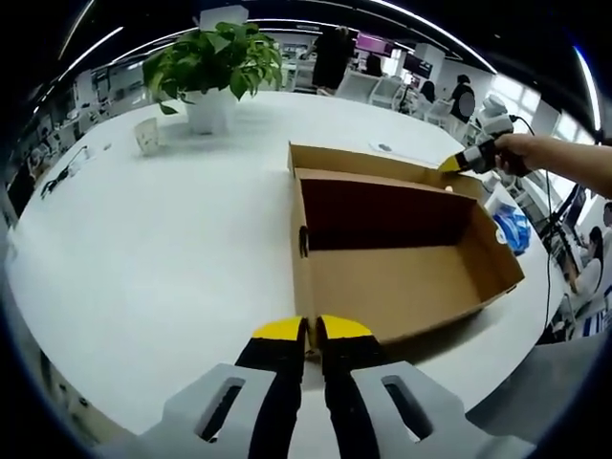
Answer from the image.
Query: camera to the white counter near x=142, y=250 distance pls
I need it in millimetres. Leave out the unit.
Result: 204
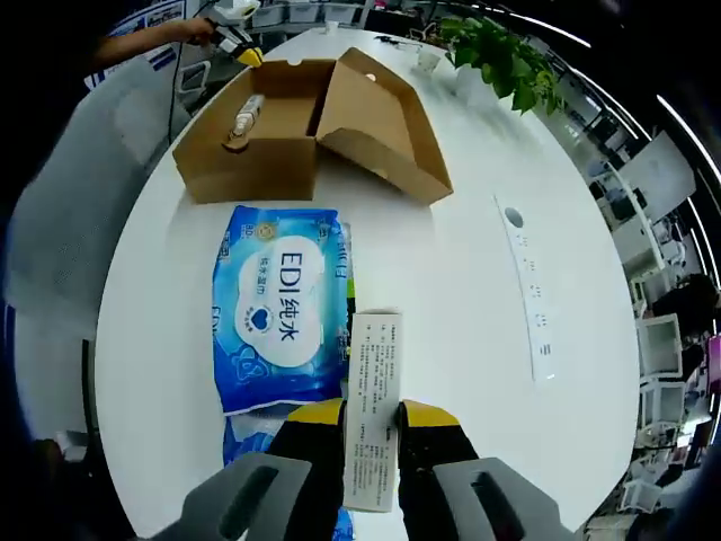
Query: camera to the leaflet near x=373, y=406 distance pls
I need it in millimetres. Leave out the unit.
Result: 108
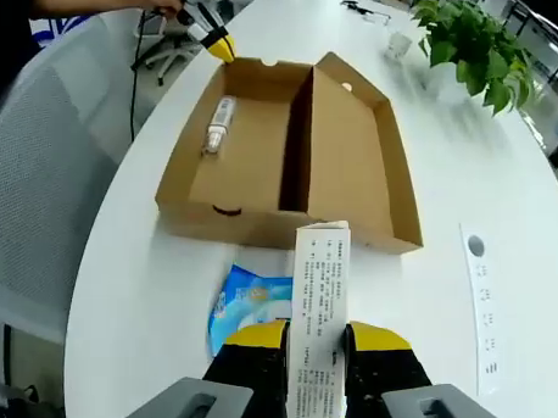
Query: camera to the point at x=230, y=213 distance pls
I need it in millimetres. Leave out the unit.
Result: 245
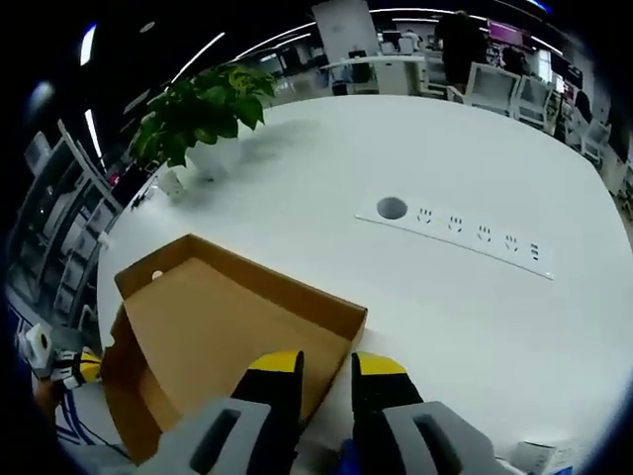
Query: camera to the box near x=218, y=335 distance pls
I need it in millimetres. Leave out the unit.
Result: 182
